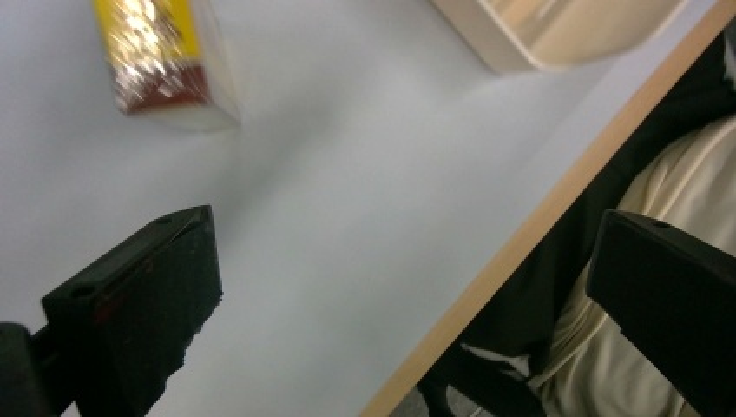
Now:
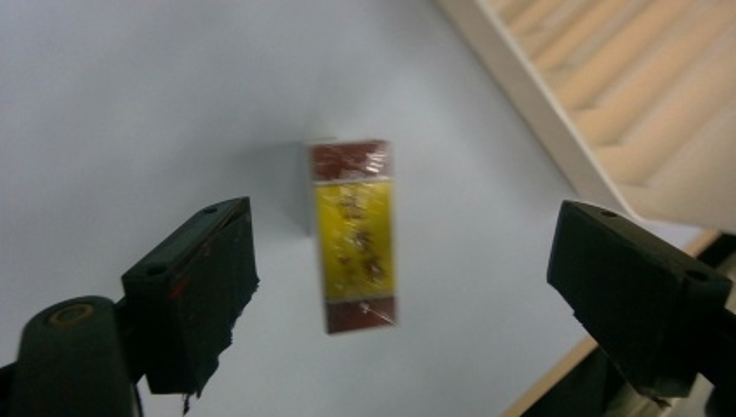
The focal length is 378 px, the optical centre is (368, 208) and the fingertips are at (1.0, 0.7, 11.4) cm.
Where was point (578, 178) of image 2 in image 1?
[483, 43]
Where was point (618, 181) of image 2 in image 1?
[523, 36]
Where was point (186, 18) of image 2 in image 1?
out of view
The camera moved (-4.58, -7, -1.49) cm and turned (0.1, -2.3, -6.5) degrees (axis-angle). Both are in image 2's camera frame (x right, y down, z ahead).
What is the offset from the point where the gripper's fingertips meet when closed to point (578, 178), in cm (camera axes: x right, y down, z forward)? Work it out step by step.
Match in image 1: (483, 43)
Lens distortion: small
Corrected for the turn = (483, 43) rotated by (-0.1, 2.3, 6.5) degrees = (518, 57)
Shift in y = 57 - 178 = -121 px
Pixels from centre = 57 - 208 = -151 px
Depth = (focal length × move down - pixels from centre × move ahead) / shift = (378 × (-7) - (-151) × (-1.49)) / (-121) = (-2646 - 224.99) / (-121) = -2870.99 / (-121) = 23.7 cm
Right of the camera ≈ 13.3 cm
Down from the camera ≈ -2.0 cm
Offset = (right, down, depth) - fingertips = (13.3, -2.0, 23.7) - (1.0, 0.7, 11.4) = (12.3, -2.7, 12.3) cm
If I closed now, would that point be between the fingertips? no
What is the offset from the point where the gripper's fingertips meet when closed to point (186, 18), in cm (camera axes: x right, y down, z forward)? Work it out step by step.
Match in image 1: out of view, so can't triangulate
Estimated depth ≈ 20.3 cm
Right of the camera ≈ -9.9 cm
Down from the camera ≈ -10.3 cm
Offset = (right, down, depth) - fingertips = (-9.9, -10.3, 20.3) - (1.0, 0.7, 11.4) = (-10.9, -11.0, 8.9) cm
If I closed now, would that point be between the fingertips? no
